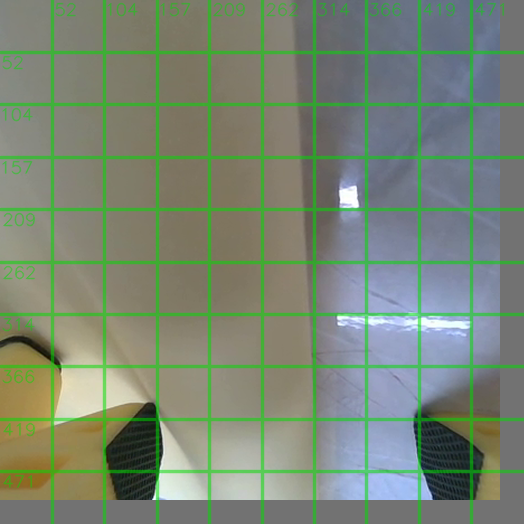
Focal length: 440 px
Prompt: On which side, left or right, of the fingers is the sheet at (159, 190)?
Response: left

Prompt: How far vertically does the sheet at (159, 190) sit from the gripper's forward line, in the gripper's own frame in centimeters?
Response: up: 5.3

